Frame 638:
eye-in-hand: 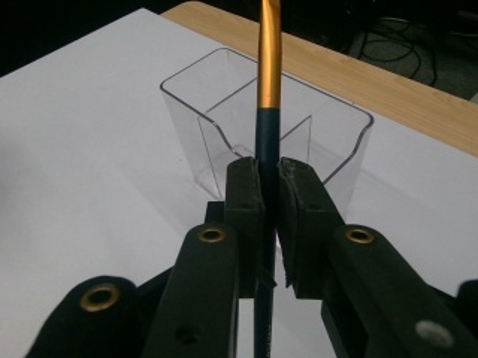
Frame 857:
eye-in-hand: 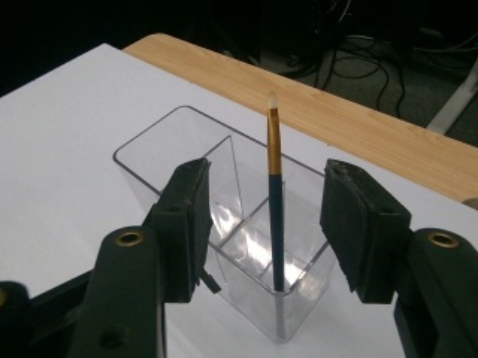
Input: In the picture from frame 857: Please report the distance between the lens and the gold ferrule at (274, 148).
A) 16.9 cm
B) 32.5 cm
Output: A)
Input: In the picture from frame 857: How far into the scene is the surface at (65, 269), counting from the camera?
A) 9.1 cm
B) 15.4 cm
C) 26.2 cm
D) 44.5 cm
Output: C)
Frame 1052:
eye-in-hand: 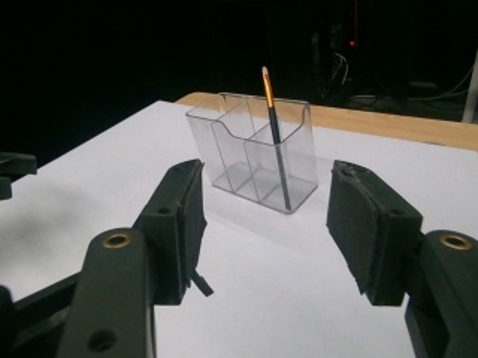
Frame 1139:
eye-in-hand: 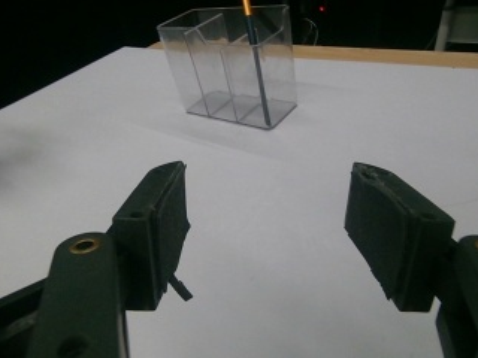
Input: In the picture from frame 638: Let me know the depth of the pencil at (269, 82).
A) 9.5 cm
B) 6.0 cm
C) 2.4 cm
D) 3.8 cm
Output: A)
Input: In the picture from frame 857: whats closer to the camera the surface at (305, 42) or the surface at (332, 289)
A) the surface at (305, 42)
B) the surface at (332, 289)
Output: B)
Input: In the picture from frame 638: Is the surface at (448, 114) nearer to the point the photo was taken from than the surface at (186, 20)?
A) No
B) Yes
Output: B)
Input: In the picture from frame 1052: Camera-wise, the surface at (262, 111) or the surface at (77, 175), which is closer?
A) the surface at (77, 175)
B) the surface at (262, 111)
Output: B)
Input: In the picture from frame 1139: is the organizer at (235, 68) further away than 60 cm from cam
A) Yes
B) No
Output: B)
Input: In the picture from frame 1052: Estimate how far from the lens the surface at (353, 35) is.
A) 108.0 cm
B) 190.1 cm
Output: B)
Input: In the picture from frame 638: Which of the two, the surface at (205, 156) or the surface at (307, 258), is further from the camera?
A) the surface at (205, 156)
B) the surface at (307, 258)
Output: A)
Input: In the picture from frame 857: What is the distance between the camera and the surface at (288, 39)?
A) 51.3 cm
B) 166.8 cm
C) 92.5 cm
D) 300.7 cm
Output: B)
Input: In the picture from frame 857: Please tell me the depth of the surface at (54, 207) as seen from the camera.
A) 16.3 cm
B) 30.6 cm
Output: B)
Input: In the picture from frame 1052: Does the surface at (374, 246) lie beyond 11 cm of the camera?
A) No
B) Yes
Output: A)
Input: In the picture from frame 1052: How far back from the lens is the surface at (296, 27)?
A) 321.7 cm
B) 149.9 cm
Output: B)
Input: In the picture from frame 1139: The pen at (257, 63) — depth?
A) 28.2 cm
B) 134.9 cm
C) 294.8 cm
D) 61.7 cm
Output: A)
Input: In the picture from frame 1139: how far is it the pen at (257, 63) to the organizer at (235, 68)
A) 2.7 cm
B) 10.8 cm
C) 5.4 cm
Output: A)
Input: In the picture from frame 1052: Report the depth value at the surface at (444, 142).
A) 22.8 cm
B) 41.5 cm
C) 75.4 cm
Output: B)
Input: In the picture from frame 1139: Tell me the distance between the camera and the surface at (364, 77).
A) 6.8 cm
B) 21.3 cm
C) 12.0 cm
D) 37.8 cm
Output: D)
